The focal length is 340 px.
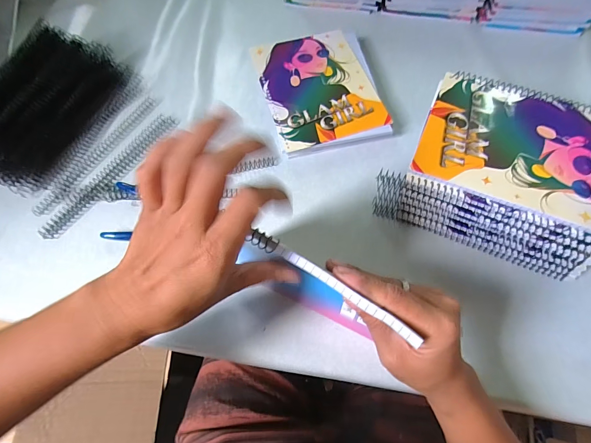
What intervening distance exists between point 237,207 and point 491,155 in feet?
0.89

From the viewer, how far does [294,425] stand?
1.373 feet

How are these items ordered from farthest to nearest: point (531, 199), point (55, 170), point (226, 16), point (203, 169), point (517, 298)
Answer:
point (226, 16) > point (55, 170) > point (517, 298) > point (531, 199) > point (203, 169)

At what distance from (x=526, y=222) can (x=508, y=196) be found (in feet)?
0.10

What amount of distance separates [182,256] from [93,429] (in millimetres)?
438

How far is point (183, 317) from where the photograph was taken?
215 millimetres

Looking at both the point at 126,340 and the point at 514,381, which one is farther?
the point at 514,381

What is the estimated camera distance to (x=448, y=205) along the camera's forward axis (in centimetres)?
34.1

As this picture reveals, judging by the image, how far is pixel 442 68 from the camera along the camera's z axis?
491 millimetres

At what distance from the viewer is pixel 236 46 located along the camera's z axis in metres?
0.54

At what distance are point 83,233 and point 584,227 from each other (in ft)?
1.74

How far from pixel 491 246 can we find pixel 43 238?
51.6cm

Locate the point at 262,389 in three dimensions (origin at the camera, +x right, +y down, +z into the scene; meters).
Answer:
(-0.045, 0.237, 0.476)

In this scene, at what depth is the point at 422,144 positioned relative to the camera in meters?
0.34

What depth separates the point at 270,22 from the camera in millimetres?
558

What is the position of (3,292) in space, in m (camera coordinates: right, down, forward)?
(-0.328, 0.080, 0.392)

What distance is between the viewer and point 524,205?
11.87 inches

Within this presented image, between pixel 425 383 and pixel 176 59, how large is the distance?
1.817 ft

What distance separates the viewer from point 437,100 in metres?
0.36

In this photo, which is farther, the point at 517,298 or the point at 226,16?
the point at 226,16

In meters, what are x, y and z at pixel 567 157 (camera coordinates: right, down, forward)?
(0.269, -0.064, 0.320)

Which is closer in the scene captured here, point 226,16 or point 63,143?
point 63,143

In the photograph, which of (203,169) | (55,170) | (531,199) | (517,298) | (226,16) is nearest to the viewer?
(203,169)
